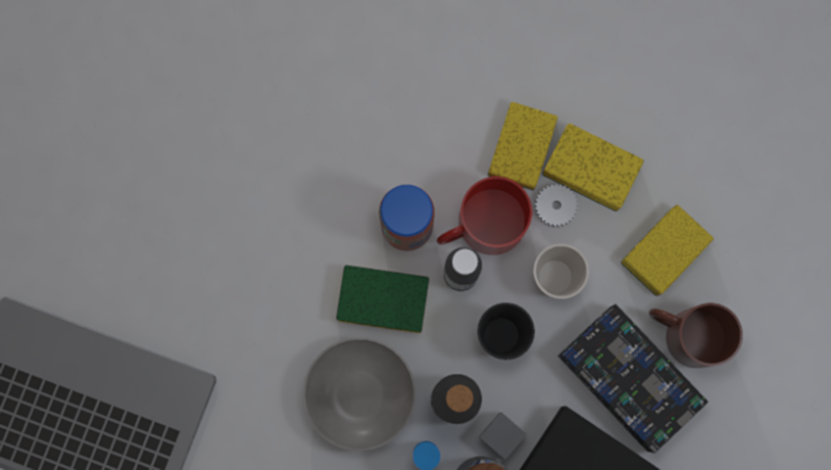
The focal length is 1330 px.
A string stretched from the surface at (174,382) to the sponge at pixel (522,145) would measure 0.55 m.
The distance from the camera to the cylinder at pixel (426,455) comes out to 1.62 m.
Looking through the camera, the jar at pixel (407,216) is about 1.61 m away.
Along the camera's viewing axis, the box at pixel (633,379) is 1.67 m out.
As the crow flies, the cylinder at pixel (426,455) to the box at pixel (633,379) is 0.28 m.
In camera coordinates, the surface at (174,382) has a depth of 1.71 m.
